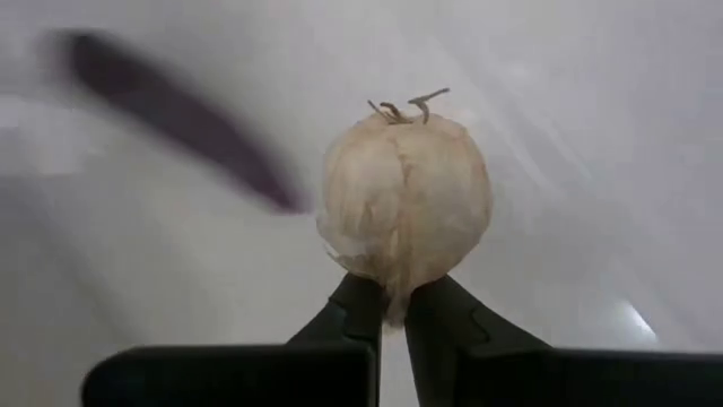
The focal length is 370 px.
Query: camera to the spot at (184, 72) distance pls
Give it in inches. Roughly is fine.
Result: approximately 9 in
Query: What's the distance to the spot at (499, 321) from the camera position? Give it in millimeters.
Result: approximately 67 mm
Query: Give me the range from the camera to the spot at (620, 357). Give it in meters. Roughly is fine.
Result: approximately 0.04 m
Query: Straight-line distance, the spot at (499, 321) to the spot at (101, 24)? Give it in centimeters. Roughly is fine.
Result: approximately 29 cm
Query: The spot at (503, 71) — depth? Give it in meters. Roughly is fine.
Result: approximately 0.17 m
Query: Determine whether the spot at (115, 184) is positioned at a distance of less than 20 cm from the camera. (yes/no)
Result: no
